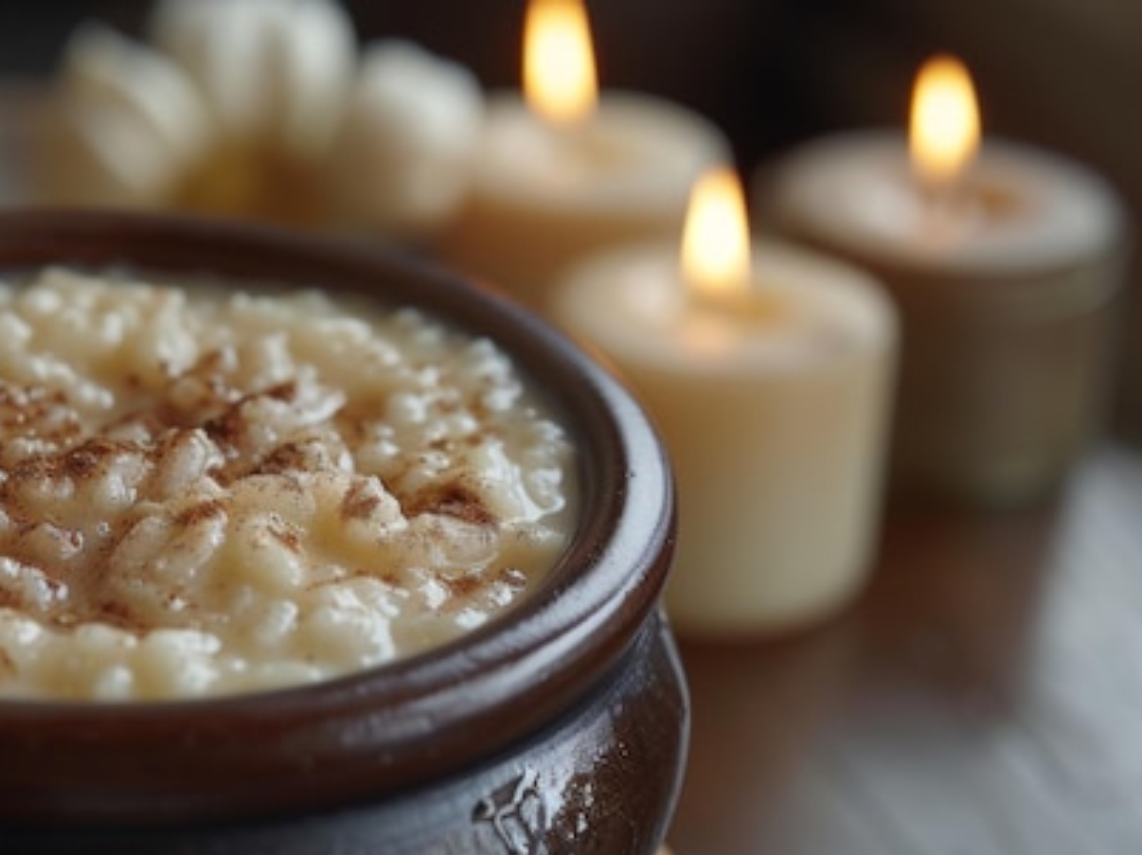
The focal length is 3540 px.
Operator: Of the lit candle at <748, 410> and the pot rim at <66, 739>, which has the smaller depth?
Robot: pot rim
